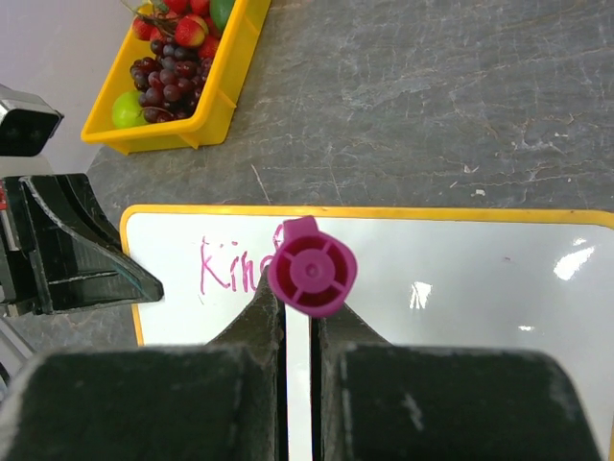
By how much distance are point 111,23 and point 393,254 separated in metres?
0.713

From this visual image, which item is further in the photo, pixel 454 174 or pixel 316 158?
pixel 316 158

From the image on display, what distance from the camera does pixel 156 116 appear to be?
19.24 inches

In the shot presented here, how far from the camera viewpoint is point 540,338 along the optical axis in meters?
0.166

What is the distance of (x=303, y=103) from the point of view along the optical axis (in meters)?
0.449

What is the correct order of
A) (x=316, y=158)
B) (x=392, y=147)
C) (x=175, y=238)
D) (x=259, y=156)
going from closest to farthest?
(x=175, y=238), (x=392, y=147), (x=316, y=158), (x=259, y=156)

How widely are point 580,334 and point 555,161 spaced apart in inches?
7.33

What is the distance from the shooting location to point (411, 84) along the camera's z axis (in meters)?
0.387

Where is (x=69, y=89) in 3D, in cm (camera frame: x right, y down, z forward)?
(-40.0, -23.9, 62.9)

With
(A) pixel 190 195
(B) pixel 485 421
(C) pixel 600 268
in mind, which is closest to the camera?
(B) pixel 485 421

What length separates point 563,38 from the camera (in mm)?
330

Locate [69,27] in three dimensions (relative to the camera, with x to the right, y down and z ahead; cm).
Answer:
(-38.6, -33.3, 60.8)

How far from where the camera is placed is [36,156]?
0.929ft

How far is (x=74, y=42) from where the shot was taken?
2.028 ft

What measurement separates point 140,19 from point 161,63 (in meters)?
0.080

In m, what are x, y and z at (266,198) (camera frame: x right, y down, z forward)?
(-0.043, -0.037, 0.420)

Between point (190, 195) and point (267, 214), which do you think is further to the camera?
point (190, 195)

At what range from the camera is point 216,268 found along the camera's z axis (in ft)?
0.780

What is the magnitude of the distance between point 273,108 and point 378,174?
0.183m

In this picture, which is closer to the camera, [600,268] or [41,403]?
[41,403]

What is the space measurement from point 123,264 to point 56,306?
2.24 inches

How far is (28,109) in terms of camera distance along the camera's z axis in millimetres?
249

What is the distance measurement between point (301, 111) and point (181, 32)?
0.218 m
